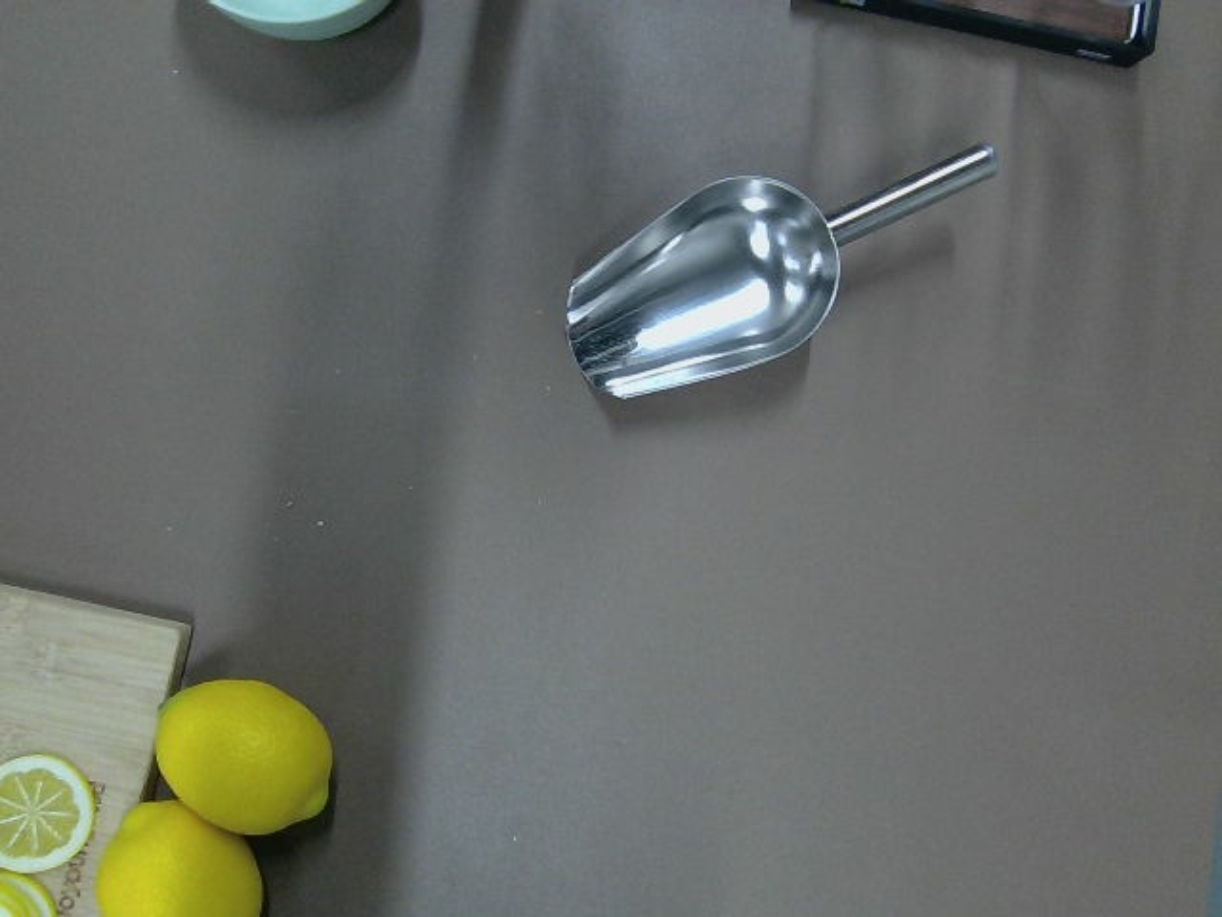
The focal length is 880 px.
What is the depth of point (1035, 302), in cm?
51.5
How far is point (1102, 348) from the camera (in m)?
0.52
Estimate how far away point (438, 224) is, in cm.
49.4
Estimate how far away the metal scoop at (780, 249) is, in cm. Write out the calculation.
Actual size ≈ 8.7 cm
Opposite edges: (735, 179), (823, 317)
Size in pixels = √((823 − 735)² + (317 − 179)²) = 164 px
Depth = focal length × actual size ÷ size in pixels = 880 × 8.7 ÷ 164 = 46.7 cm
